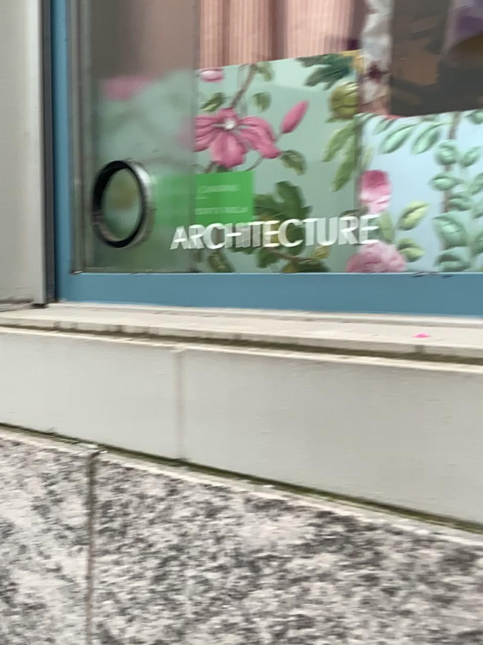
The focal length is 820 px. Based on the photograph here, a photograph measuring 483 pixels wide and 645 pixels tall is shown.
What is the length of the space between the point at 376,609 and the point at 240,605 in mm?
171

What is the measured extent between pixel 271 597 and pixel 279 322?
0.97ft

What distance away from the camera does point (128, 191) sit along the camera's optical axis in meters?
1.34

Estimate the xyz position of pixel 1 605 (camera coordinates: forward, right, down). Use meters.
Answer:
(1.15, -0.34, 0.40)

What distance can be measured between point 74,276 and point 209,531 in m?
0.57

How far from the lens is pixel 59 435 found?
1.09 meters

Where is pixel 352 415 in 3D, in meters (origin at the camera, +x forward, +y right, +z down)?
(0.80, 0.11, 0.09)

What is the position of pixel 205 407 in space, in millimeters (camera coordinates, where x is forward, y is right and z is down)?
(919, -40, 96)

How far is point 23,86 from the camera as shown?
51.8 inches

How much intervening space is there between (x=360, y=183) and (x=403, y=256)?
0.41 ft

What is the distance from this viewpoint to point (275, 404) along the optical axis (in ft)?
2.81

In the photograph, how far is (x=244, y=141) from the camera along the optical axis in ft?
4.23

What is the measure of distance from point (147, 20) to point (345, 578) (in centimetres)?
111

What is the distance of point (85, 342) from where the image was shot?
1061mm

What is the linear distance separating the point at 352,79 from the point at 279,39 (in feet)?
1.05

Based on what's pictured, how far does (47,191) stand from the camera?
1.33 m

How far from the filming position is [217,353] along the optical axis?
0.91 meters

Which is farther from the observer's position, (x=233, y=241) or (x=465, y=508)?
(x=233, y=241)

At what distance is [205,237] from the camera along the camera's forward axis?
1.23 meters
